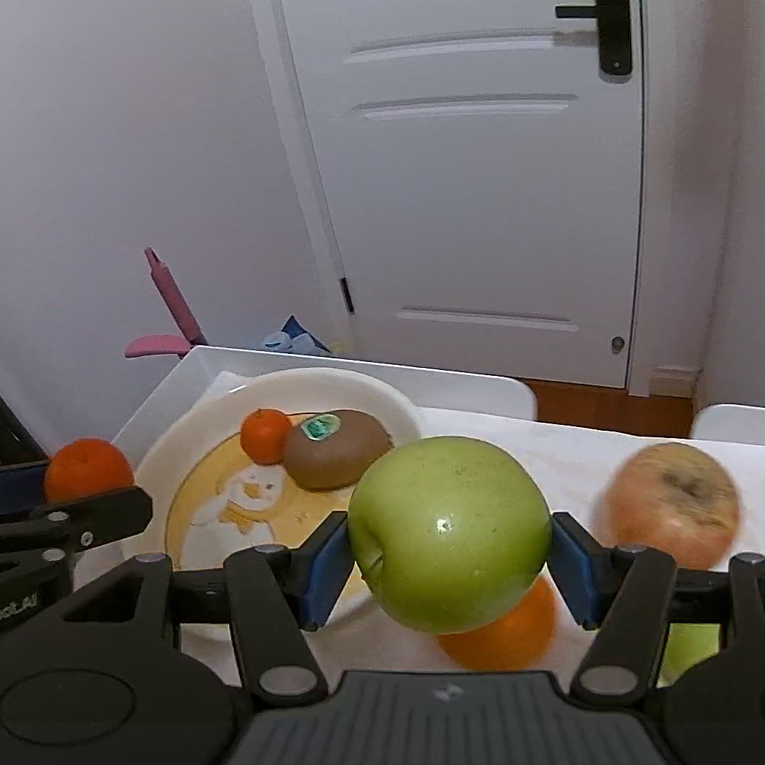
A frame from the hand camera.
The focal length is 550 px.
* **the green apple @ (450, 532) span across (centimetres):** 4.6
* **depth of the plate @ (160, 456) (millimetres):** 332
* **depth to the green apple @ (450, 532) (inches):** 4.5
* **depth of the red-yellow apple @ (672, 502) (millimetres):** 229
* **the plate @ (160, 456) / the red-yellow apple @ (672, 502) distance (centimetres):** 31.3
